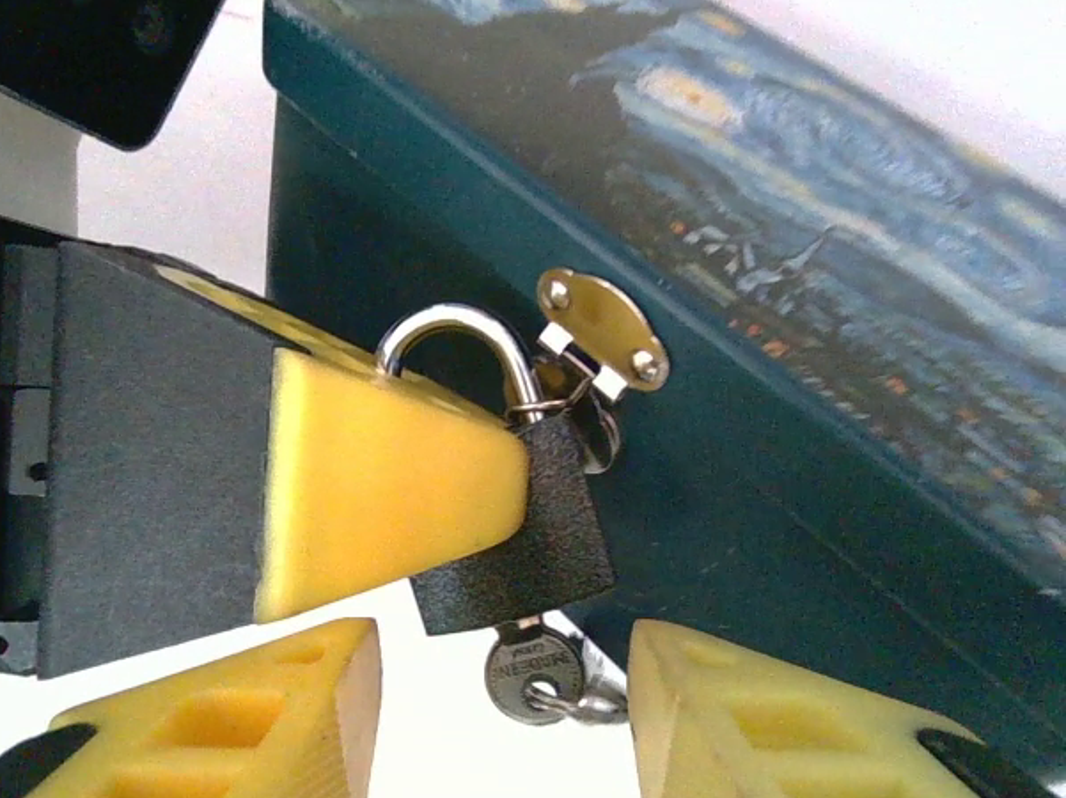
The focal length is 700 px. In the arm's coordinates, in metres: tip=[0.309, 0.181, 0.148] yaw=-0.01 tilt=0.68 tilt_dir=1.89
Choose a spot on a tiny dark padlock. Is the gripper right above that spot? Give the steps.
Tiny dark padlock: pixel (556, 564)
Where the gripper would land: (534, 631)
Error right in the picture ≈ 0.004 m
Error up in the picture ≈ 0.011 m
Picture right, in the arm's axes = (cos(yaw), sin(yaw)) = (cos(-0.01), sin(-0.01)) = (1.000, -0.010)
Picture up, in the arm's axes = (-sin(yaw), cos(yaw)) = (0.010, 1.000)
Move = error right × picture right + error up × picture up = 0.004 × (1.000, -0.010) + 0.011 × (0.010, 1.000) = (0.004, 0.011) m
New position = tip + move = (0.309, 0.181) + (0.004, 0.011) = (0.313, 0.192) m
Length of the move = √(0.004² + 0.011²) = 0.012 m
Lined up (within 0.02 m)? 0.012 < 0.02, so yes
